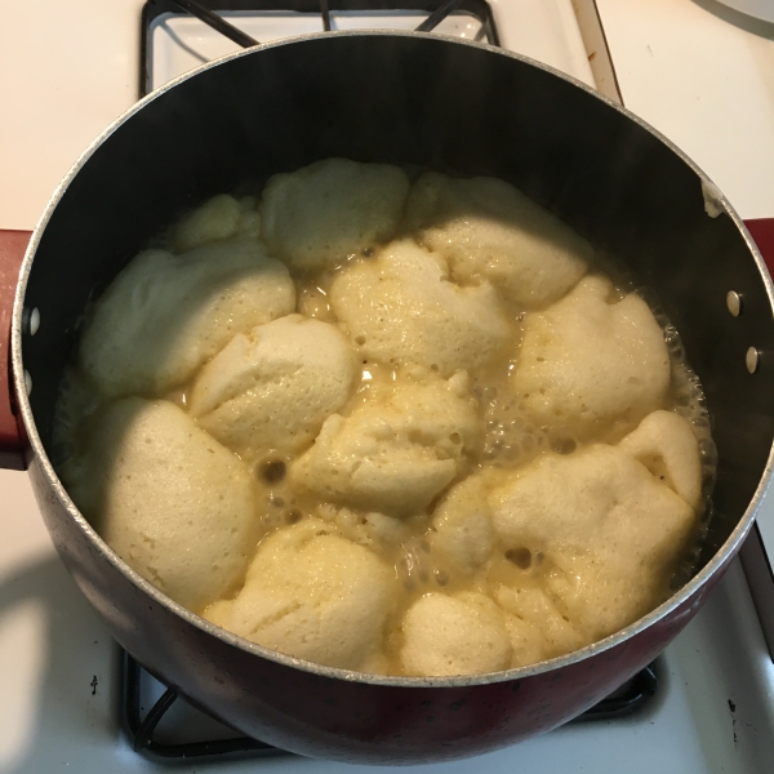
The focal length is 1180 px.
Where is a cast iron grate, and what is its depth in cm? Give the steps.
Pixel: (253, 747)
Endpoints: (125, 728), (652, 697)
Size in pixels = sqrt((652 - 125)**2 + (728 - 697)**2) = 528 px
True size ~ 18.8 cm
Depth = focal length * true size / size in pixels = 1180 * 18.8 / 528 = 42.0 cm
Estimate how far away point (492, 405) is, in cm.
47.8
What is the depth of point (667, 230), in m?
0.488
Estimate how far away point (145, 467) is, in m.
0.426
